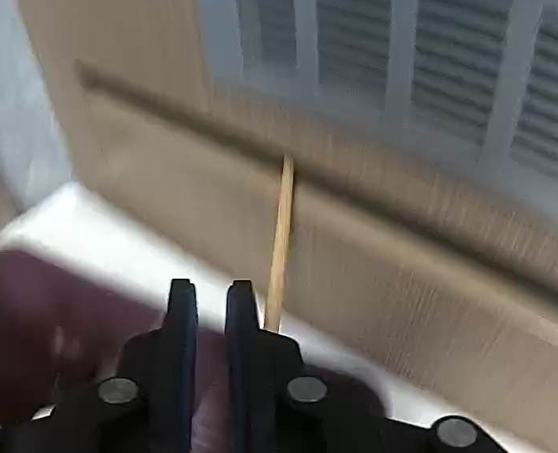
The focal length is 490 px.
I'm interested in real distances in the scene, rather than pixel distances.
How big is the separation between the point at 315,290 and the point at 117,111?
6.46 inches

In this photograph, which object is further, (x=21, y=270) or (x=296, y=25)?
(x=21, y=270)

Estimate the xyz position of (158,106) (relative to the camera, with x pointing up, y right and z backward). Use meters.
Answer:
(0.066, -0.066, -0.257)

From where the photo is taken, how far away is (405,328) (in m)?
0.231

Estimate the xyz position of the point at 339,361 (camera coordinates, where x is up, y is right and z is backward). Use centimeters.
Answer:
(-7.8, 3.6, -27.5)

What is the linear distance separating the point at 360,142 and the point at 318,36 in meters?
0.041

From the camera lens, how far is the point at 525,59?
115 mm

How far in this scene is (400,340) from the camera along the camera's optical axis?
0.239 metres

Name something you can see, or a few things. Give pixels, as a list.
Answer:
- holder (21, 343)
- chopstick (278, 247)

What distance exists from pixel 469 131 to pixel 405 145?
0.086 feet

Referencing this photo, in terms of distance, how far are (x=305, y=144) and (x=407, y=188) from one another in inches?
1.83

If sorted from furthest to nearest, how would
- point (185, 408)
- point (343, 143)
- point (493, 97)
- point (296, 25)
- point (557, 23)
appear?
point (343, 143)
point (296, 25)
point (493, 97)
point (557, 23)
point (185, 408)

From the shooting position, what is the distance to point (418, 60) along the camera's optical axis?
0.454 feet

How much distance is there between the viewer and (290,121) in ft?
0.633

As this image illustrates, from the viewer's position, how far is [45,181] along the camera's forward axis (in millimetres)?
379

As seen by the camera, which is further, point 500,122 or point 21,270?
point 21,270

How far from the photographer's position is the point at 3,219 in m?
0.354

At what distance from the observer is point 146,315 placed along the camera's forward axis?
7.16 inches
